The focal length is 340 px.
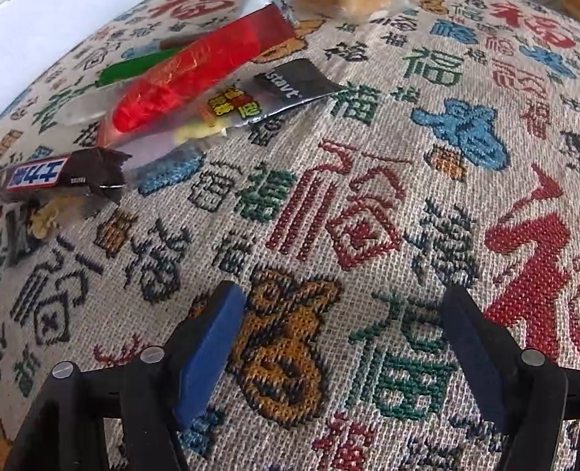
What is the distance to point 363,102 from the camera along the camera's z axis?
184mm

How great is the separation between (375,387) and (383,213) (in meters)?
0.073

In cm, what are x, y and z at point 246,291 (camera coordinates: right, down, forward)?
(-1.7, 2.2, 12.8)

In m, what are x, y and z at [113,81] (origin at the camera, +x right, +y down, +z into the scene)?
(-0.131, -0.105, 0.199)

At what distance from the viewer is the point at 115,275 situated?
136mm

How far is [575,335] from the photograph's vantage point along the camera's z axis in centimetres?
10.0

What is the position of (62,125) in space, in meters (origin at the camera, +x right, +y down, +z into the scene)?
(-0.178, -0.076, 0.204)

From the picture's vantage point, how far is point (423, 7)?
0.882ft

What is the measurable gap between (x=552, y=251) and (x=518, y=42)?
0.240 m

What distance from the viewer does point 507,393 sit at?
59 millimetres

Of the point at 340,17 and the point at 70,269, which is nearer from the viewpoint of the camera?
the point at 70,269

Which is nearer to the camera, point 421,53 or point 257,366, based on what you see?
point 257,366

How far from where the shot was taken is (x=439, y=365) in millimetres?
104

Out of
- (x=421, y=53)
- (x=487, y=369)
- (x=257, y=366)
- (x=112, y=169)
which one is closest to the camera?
(x=487, y=369)

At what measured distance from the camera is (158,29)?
27.5cm

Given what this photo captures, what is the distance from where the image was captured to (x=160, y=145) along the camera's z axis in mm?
163

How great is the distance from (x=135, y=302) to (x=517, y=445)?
0.137 metres

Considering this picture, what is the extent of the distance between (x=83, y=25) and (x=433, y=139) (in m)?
0.399

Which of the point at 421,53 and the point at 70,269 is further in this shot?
the point at 421,53

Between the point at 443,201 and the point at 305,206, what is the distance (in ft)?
0.210

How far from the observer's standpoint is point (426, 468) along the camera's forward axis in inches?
3.45

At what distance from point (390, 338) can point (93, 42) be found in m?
0.405

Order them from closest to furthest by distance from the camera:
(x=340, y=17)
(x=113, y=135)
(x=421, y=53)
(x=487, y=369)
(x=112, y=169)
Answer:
(x=487, y=369)
(x=112, y=169)
(x=113, y=135)
(x=421, y=53)
(x=340, y=17)
